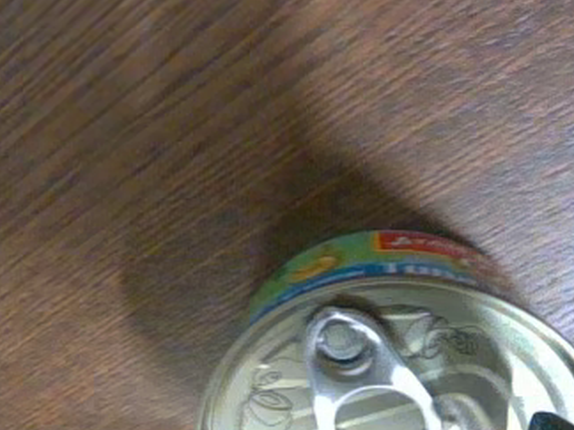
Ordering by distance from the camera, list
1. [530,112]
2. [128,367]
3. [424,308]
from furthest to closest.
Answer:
[128,367] → [530,112] → [424,308]

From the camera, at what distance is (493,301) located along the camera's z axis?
9.7 centimetres

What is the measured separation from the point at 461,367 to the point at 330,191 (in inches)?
1.80

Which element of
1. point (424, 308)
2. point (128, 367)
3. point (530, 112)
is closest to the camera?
point (424, 308)

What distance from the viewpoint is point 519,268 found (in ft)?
0.41

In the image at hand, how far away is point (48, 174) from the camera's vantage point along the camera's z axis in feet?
0.43

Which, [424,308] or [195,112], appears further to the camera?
[195,112]

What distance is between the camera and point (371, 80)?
11.9 cm

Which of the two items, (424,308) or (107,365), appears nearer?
(424,308)

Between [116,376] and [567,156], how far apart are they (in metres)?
0.12

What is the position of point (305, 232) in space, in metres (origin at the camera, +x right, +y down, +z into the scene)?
(0.004, 0.004, 0.129)

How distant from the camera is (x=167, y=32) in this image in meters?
0.12

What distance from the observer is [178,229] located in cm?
13.2

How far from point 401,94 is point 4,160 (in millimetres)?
92

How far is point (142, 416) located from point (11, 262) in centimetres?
5.2

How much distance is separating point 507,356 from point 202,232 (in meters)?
0.07

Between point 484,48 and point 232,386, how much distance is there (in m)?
0.08

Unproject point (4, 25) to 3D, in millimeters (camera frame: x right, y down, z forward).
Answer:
(-63, -42, 124)

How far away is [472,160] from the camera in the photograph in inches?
4.78

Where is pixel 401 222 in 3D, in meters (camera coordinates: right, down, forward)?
(0.024, 0.002, 0.126)

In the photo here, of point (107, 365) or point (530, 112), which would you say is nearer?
point (530, 112)

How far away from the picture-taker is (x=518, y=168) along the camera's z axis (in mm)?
121

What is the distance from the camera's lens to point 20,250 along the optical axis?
5.45 inches
